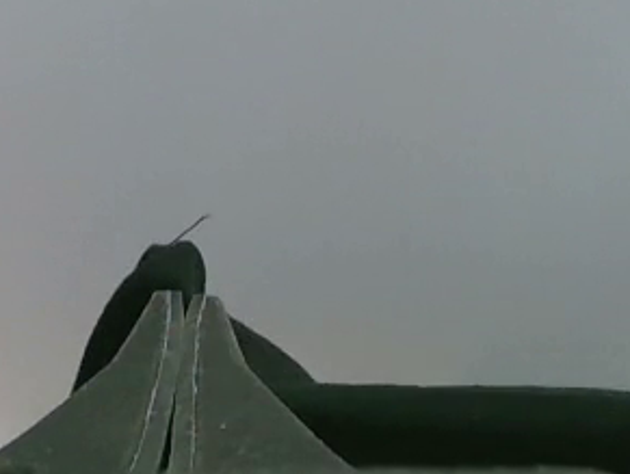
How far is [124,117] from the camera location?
55.1 centimetres

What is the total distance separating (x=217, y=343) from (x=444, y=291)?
63.0 centimetres

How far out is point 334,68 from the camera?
581 mm

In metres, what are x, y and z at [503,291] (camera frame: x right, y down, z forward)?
(0.161, 0.046, 0.757)

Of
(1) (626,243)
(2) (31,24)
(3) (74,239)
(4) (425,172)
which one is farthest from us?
(1) (626,243)

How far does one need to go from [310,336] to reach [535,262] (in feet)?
0.671

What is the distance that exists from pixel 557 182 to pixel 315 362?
248 millimetres

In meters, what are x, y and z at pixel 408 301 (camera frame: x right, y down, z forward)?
(0.076, 0.054, 0.728)

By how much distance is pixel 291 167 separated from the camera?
24.20 inches

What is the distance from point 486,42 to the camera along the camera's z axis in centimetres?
61.0

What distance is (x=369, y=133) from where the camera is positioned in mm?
620

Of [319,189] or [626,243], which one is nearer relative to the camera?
[319,189]

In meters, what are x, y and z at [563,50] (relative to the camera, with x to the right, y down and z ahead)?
(0.180, -0.136, 0.634)

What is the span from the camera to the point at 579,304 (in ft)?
2.621

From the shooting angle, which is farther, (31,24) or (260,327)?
(260,327)

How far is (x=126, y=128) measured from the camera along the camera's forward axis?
1.821 feet

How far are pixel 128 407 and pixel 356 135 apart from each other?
536mm

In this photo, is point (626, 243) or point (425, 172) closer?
point (425, 172)

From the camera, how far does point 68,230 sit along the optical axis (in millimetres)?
584

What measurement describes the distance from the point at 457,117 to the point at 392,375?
254 millimetres

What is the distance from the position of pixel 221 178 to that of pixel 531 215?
0.270 metres

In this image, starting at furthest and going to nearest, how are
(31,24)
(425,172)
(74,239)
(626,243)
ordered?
(626,243), (425,172), (74,239), (31,24)

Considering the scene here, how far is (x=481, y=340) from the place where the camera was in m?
0.787
